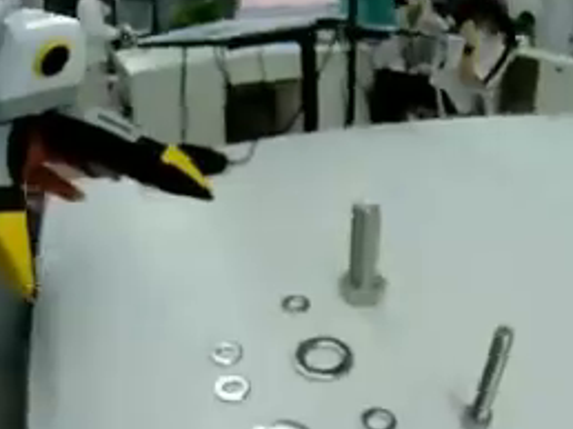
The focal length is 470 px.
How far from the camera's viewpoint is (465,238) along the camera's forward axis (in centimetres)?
40.2

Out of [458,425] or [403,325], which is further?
[403,325]

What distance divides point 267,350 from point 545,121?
2.768 ft

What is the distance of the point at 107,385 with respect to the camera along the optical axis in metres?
0.248

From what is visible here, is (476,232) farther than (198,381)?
Yes

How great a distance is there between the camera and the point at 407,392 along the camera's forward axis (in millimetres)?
246

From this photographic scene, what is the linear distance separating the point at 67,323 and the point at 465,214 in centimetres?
37.0

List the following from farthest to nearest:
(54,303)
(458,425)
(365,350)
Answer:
(54,303)
(365,350)
(458,425)

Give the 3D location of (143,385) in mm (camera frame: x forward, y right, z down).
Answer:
(249, -83, 96)

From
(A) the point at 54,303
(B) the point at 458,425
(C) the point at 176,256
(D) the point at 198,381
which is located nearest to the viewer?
(B) the point at 458,425

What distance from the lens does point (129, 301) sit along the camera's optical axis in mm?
323

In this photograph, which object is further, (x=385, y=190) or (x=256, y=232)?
(x=385, y=190)

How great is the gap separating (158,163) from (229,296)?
0.344 ft

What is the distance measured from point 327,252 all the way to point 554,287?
191 millimetres

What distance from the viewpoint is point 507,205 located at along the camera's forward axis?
470 millimetres

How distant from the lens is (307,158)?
57.0 cm

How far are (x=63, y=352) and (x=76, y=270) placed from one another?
0.099 metres

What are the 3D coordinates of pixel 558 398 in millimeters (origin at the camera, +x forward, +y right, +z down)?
(233, 165, 104)

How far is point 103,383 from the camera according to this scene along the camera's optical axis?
251 millimetres

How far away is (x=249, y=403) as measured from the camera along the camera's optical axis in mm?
240

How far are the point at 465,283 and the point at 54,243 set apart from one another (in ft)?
1.173

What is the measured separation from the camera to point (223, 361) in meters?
0.268

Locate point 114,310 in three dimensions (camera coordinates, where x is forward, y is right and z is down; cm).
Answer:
(31.3, -12.2, 6.4)
